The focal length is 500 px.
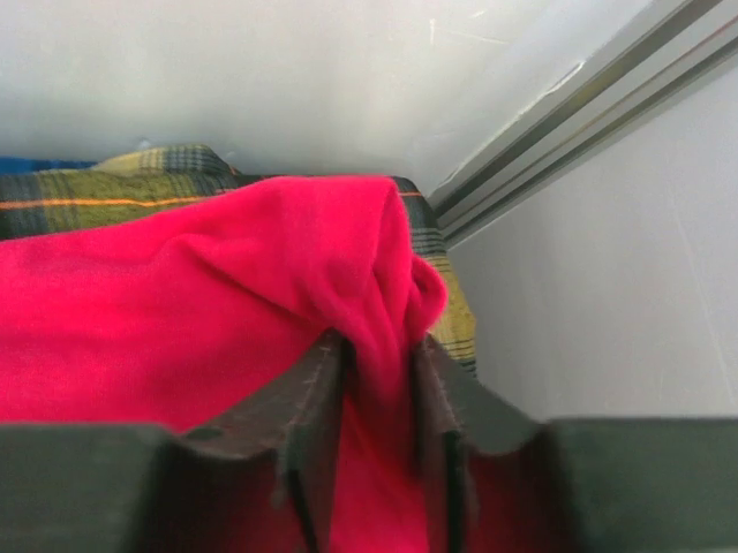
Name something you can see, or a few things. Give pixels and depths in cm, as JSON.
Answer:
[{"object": "yellow-and-black plaid shirt", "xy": [78, 196], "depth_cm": 18.5}]

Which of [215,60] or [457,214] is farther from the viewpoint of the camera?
[457,214]

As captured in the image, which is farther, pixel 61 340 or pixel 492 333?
pixel 492 333

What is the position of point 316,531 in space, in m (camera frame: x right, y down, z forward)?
(-0.010, 0.048, 0.093)

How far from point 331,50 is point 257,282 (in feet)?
0.369

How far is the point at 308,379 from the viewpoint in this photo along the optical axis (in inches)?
4.06

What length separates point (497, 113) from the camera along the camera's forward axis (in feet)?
0.873

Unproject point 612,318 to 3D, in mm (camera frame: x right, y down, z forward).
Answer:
(128, 22, 255)

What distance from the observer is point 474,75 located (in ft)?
0.767

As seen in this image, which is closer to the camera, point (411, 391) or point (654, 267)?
point (411, 391)

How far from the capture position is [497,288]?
0.344m

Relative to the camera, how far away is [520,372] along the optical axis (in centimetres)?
32.4

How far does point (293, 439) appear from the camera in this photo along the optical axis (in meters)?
0.073

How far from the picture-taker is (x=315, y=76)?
22.1cm

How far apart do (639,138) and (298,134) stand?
171 mm

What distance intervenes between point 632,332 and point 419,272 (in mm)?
156

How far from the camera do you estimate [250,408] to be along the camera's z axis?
0.290 feet

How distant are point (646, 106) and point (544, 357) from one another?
151mm
